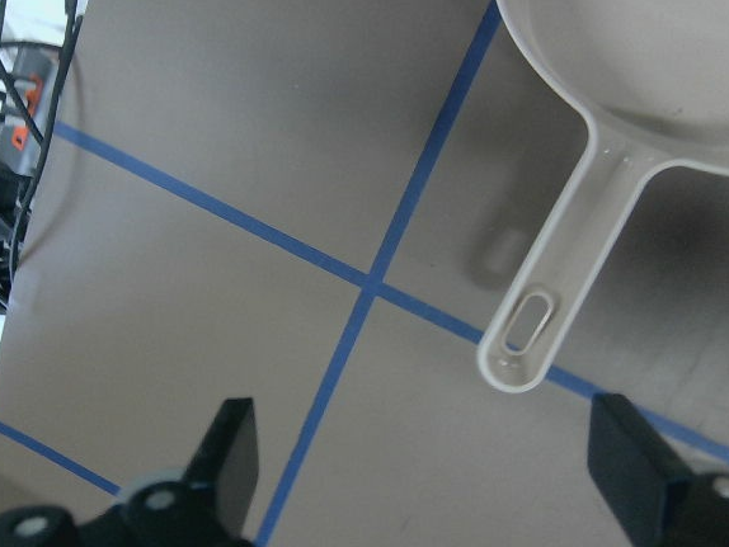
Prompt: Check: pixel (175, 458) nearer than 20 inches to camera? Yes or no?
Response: Yes

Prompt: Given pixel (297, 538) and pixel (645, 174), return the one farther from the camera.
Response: Pixel (297, 538)

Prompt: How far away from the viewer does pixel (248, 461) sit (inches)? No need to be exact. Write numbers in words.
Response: Five inches

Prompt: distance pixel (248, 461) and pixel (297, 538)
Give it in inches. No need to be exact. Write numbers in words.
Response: Thirteen inches

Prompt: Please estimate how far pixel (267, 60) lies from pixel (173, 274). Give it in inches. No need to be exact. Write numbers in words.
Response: Six inches

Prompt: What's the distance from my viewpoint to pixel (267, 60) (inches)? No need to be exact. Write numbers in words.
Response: Fourteen inches

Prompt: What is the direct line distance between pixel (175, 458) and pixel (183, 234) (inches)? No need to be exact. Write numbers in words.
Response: Seven inches

